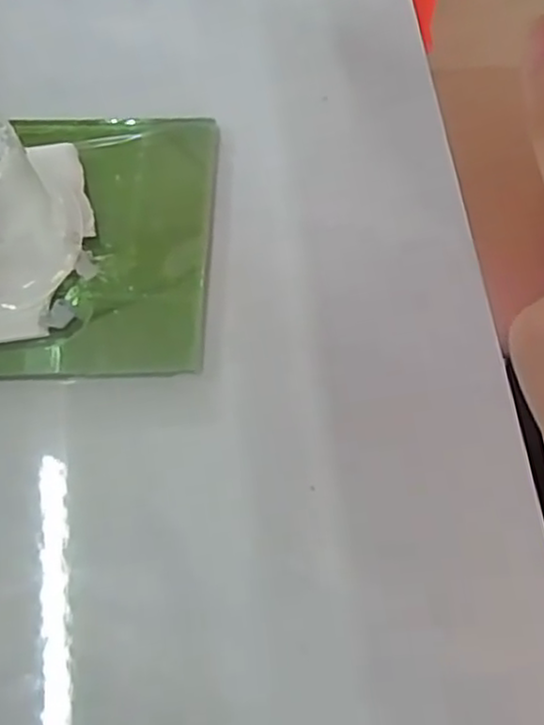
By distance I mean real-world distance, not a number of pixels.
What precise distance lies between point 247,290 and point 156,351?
0.025 m

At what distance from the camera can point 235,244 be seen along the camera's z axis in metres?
0.167

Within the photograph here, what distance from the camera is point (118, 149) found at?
16.6 cm

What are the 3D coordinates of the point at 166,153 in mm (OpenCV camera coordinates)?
(-25, -51, 168)

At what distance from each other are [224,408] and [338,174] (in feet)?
0.207

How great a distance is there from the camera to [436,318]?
0.164 meters

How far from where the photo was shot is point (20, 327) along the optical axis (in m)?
0.152

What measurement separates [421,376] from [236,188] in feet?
0.200

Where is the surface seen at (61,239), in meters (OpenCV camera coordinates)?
(-0.048, -0.028, 0.156)

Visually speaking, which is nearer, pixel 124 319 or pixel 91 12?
pixel 124 319

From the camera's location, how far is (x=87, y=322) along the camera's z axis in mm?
155

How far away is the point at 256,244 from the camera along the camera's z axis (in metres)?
0.167

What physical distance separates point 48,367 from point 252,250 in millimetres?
54

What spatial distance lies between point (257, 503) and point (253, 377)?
0.026m

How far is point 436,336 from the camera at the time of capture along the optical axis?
16.3cm

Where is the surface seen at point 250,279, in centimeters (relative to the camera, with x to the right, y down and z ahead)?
(-0.5, -1.9, 16.5)

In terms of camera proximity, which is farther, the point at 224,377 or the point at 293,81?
the point at 293,81

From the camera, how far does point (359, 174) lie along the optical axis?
0.563 feet

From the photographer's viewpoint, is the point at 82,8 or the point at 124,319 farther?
the point at 82,8

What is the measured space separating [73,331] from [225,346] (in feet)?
0.110

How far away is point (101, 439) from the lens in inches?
6.03
